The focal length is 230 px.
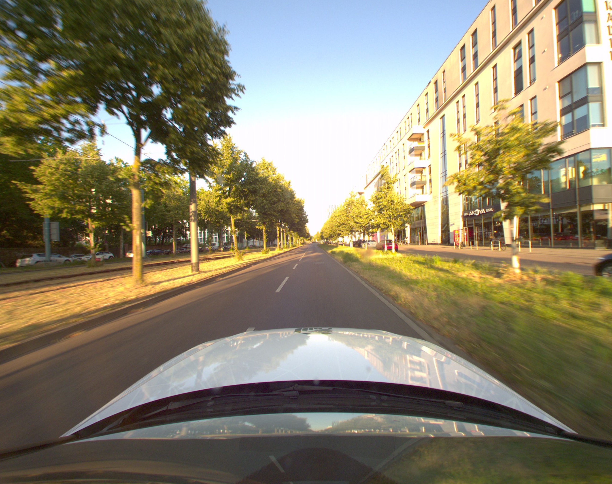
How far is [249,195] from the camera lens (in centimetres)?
1846

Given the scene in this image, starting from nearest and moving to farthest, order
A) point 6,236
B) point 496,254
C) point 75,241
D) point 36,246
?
1. point 496,254
2. point 6,236
3. point 36,246
4. point 75,241

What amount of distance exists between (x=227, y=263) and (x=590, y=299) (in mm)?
17272

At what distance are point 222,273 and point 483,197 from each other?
35.8 ft

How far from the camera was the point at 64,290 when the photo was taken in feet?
25.7

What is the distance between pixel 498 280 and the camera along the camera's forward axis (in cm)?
690

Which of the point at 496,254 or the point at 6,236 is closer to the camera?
the point at 496,254

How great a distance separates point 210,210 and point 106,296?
109 ft

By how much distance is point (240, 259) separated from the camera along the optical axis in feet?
58.1

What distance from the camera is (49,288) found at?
27.2 feet

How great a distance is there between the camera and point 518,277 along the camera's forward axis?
6780 millimetres

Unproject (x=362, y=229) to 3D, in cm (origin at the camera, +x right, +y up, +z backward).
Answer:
(650, 135, -2849)

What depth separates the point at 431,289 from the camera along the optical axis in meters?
5.90

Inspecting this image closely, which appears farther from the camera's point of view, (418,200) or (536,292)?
(418,200)

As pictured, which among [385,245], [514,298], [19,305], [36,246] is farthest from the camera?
[36,246]

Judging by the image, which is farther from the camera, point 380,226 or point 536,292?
point 380,226

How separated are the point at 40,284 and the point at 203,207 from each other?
27.6 metres

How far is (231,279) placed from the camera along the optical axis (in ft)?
31.8

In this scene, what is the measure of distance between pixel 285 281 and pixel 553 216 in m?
29.4

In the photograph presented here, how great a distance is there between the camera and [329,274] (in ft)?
34.8

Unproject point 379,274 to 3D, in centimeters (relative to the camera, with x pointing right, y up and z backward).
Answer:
(272, -133, -899)

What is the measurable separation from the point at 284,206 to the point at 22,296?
2091 cm

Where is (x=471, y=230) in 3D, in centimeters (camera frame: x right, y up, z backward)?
(2105, 136, -2991)
